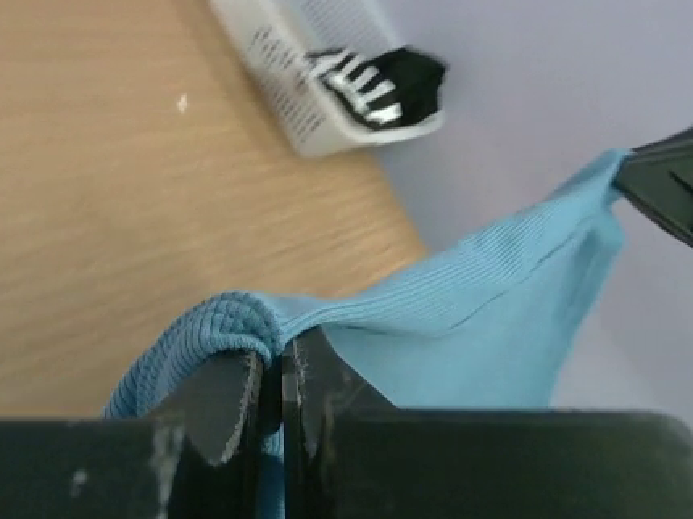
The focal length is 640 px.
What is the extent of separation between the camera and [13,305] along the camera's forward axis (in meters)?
0.477

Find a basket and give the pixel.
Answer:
(274, 0)

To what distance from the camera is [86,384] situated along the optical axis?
49.3 cm

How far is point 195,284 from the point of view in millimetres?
606

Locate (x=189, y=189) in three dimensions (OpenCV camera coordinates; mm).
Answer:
(-164, -73, 649)

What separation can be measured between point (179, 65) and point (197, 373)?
68.4cm

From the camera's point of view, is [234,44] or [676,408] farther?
[676,408]

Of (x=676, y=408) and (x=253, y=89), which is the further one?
(x=676, y=408)

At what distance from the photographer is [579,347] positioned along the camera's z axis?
3.003 ft

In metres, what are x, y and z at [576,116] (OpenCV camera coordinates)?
(0.294, -0.184, 0.830)

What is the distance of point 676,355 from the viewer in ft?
2.758

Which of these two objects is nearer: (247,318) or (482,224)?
(247,318)

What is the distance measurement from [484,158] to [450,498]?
0.914 meters

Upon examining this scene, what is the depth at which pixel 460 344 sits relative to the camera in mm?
242

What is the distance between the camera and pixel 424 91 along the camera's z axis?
87.2 cm

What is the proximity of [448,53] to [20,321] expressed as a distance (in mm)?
677

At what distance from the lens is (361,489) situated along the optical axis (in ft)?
0.110

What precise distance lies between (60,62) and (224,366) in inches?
23.73
